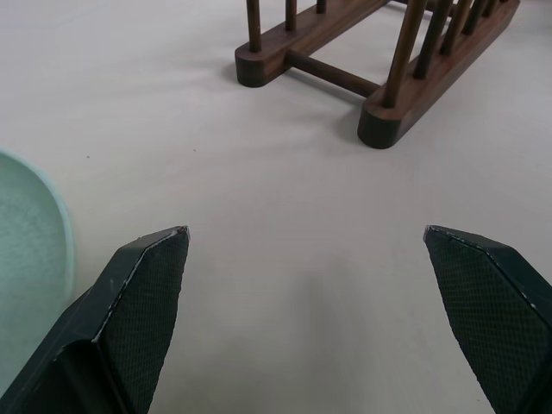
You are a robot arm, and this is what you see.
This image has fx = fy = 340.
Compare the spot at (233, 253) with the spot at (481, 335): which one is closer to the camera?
The spot at (481, 335).
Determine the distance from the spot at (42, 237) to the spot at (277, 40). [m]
They're about 0.187 m apart.
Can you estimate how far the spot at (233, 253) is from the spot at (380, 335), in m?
0.068 m or so.
